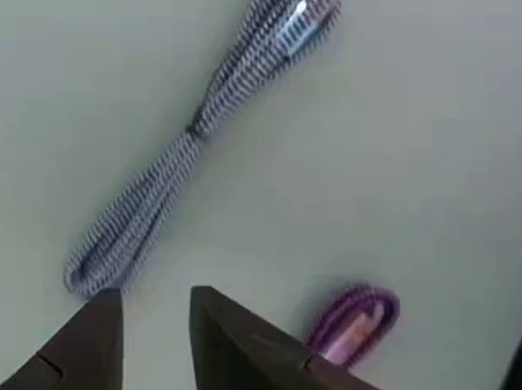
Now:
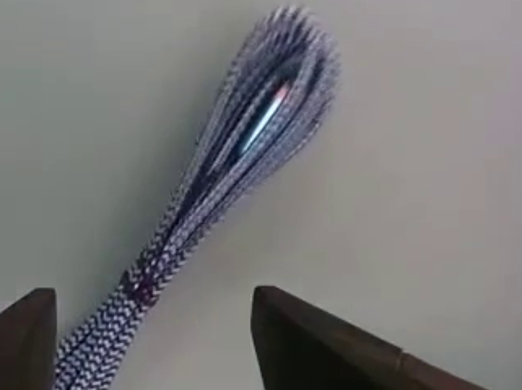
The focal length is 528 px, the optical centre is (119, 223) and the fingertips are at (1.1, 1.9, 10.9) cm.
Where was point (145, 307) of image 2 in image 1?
[206, 142]
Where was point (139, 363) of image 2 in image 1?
[207, 179]
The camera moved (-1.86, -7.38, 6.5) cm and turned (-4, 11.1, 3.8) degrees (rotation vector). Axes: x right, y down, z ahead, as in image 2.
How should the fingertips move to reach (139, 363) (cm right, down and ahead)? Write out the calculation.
In image 1: (207, 179)
Lens distortion: small
Corrected for the turn = (207, 179) rotated by (4, -11.1, -3.8) degrees = (100, 140)
Disparity in y = 140 − 363 = -223 px
Pixels from centre = 140 − 223 = -83 px
Depth = (focal length × move down − pixels from centre × move ahead) / disparity = (528 × (-7.38) − (-83) × 6.5) / (-223) = (-3896.64 − (-539.5)) / (-223) = -3357.14 / (-223) = 15.1 cm
Right of the camera = (x − centre x) × depth / focal length = (139 − 119) × 15.1 / 528 = 0.6 cm
Down from the camera = (y − centre y) × depth / focal length = (363 − 223) × 15.1 / 528 = 4.0 cm
Offset = (right, down, depth) − fingertips = (0.6, 4.0, 15.1) − (1.1, 1.9, 10.9) = (-0.5, 2.1, 4.2) cm
Is that point where the fingertips would close? no
